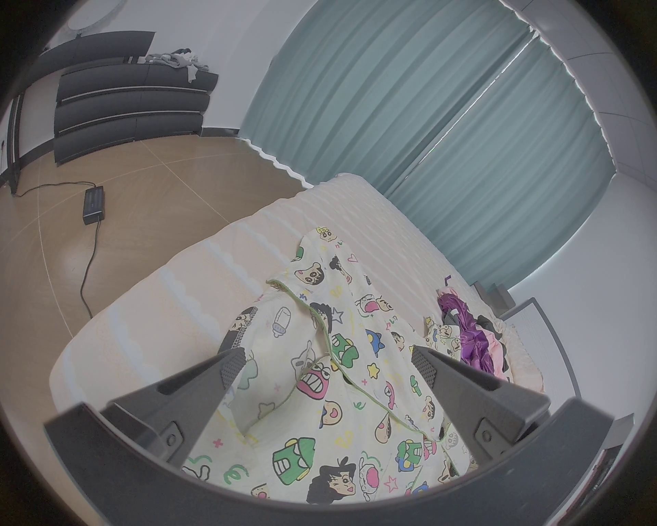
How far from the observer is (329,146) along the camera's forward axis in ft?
4.464

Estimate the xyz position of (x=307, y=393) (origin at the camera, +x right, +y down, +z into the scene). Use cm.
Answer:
(-2.0, 13.1, 15.2)

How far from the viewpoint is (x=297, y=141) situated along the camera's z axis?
141.8cm

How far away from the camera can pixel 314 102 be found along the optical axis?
3.867 feet

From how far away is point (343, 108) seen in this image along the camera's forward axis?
1.151 meters

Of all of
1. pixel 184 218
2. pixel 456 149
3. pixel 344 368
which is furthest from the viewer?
pixel 456 149

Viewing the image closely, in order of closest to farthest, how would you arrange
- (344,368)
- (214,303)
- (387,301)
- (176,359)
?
(176,359)
(214,303)
(344,368)
(387,301)

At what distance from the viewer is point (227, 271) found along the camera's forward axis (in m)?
0.212

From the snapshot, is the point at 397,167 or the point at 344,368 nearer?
the point at 344,368

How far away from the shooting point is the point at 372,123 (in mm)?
1157

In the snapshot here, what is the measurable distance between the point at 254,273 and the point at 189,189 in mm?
918

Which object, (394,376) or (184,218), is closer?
(394,376)

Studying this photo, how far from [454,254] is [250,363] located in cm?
182.8

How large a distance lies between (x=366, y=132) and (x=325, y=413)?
163.5cm

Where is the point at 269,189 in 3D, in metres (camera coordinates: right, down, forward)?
(-0.421, -0.540, 1.206)

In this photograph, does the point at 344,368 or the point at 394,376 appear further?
the point at 394,376

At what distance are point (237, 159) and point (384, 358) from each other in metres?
1.610

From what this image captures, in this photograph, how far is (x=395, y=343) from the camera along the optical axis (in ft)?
0.931

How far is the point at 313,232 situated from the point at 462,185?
1469 millimetres

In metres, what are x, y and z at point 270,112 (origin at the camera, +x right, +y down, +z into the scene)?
(-0.534, -1.408, 1.296)

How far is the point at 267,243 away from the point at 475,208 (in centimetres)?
167.8

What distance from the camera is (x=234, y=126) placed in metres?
1.345

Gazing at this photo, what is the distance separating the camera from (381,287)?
1.259ft
